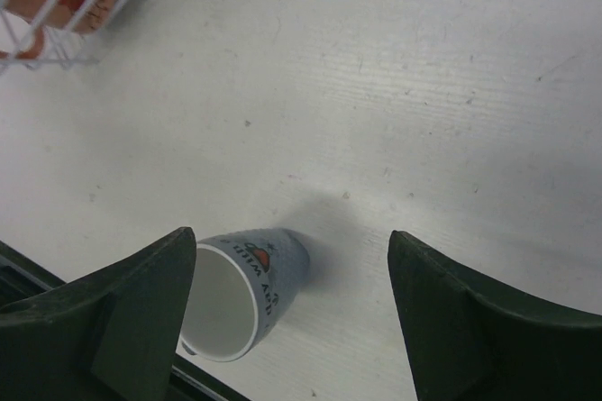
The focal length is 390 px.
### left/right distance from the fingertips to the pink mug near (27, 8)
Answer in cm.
Left: 19.5 cm

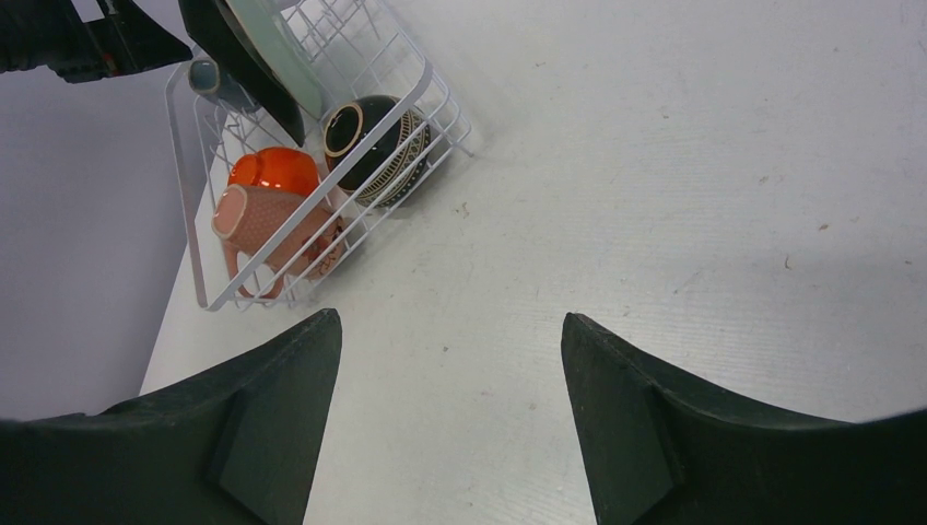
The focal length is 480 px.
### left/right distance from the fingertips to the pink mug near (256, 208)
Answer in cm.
Left: 17.6 cm

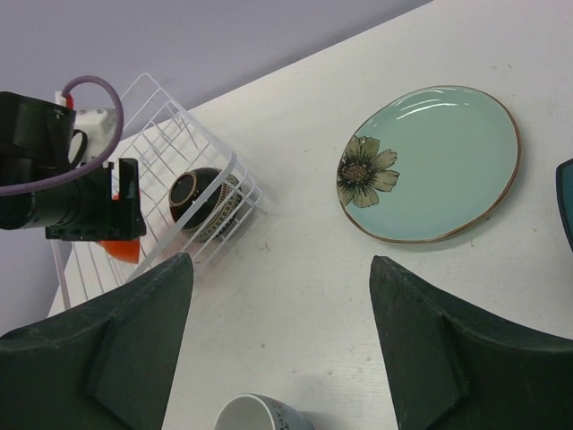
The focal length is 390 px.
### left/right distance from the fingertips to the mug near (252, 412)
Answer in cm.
Left: 2.9 cm

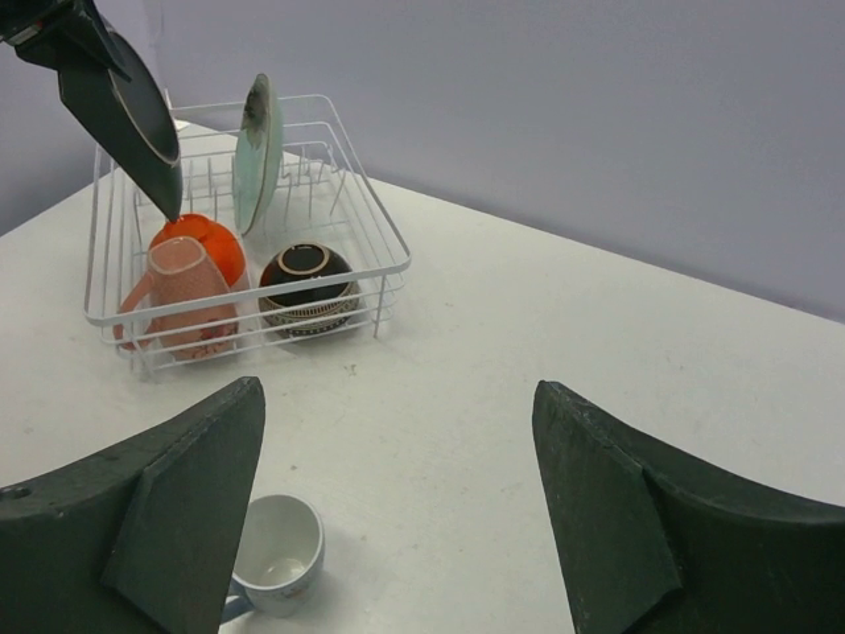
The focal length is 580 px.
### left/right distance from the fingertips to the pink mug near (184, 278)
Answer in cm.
Left: 20.2 cm

